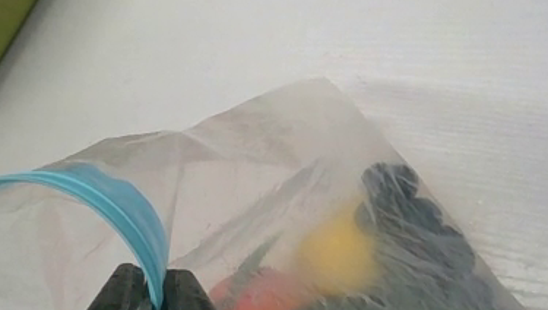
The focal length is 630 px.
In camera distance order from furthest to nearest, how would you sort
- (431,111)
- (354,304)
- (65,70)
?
(65,70), (431,111), (354,304)

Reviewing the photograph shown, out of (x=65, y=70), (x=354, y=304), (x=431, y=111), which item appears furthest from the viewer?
(x=65, y=70)

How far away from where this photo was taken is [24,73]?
53.1 cm

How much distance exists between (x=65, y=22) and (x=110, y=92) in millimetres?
92

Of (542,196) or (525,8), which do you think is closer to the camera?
(542,196)

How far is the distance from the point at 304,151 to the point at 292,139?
12mm

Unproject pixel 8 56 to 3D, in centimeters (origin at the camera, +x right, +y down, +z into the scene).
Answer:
(-23.9, -9.0, 54.4)

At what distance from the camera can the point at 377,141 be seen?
1.301ft

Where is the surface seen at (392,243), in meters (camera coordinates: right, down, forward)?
(0.064, 0.050, 0.366)

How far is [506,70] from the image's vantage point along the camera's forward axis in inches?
15.19

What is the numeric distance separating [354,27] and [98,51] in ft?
0.68

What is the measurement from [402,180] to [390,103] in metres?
0.05

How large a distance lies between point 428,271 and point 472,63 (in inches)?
4.93

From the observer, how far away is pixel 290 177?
1.312 ft

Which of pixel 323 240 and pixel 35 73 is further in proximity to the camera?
pixel 35 73

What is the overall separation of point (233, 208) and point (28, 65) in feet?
0.84

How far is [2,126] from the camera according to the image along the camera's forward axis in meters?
0.52

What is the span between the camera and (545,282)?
34.4 cm

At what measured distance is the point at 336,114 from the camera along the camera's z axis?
1.349 ft

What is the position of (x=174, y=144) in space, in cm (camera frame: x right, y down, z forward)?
(-7.1, -0.8, 44.5)

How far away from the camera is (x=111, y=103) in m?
0.49

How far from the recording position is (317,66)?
42.9 centimetres
